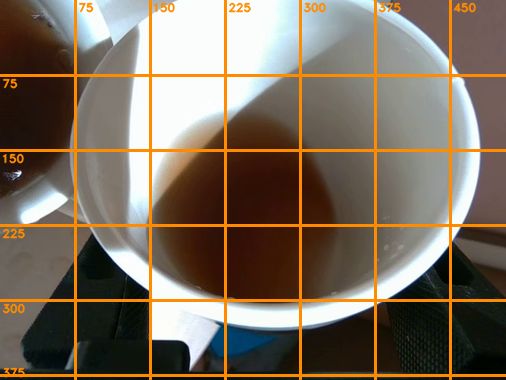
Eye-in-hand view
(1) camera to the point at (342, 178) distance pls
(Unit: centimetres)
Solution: 11.1
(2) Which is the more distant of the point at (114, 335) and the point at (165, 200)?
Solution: point at (165, 200)
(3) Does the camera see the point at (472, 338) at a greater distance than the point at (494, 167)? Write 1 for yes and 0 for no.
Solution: 0
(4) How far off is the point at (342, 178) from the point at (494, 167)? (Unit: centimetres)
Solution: 39.7
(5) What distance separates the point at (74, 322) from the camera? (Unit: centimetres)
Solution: 6.5
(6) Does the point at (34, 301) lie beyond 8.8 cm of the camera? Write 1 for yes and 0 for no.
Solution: 1
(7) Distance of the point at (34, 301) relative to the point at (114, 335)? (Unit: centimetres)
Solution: 15.0
